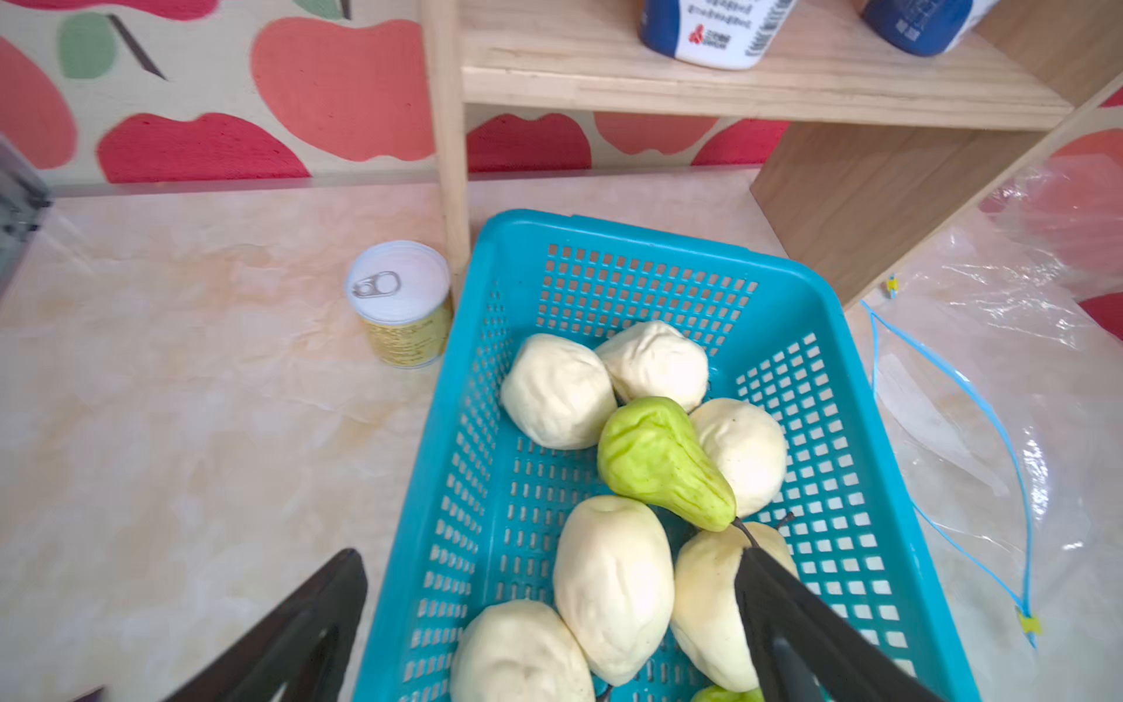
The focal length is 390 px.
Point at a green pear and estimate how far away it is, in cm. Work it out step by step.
Position in the image: (653, 461)
Opposite edges: (626, 496), (702, 450)
Size in pixels = sqrt((702 - 626)**2 + (496 - 450)**2) = 89 px
Physical size ~ 5.3 cm
Depth = focal length * physical size / size in pixels = 390 * 5.3 / 89 = 23.2 cm
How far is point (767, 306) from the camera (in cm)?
31.5
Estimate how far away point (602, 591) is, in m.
0.202
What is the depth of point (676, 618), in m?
0.222
